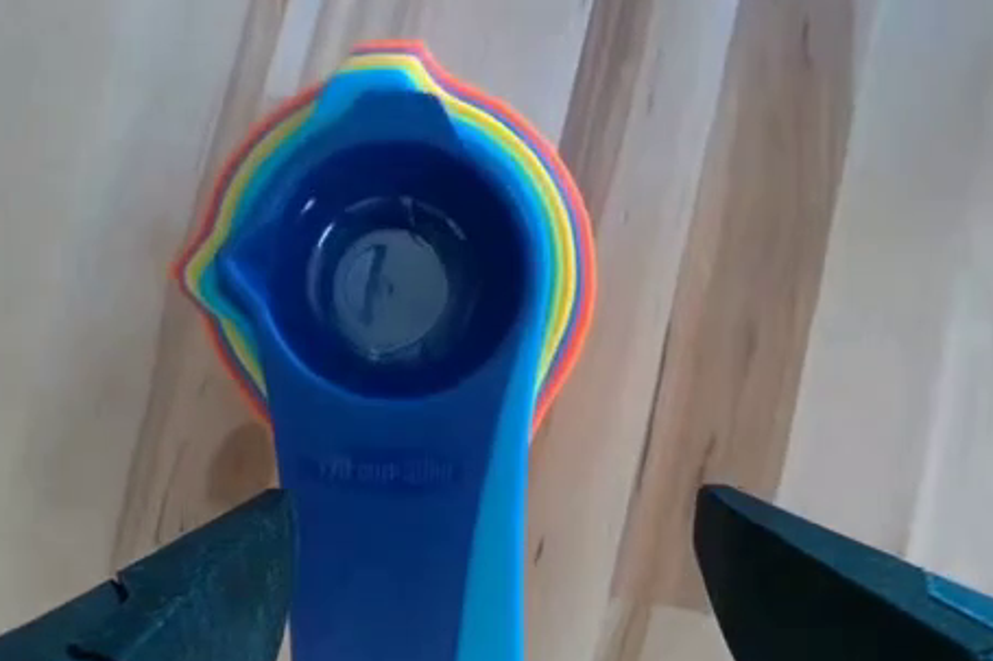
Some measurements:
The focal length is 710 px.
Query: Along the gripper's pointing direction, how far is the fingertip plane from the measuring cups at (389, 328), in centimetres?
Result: approx. 4.3 centimetres
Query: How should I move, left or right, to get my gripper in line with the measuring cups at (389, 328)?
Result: left
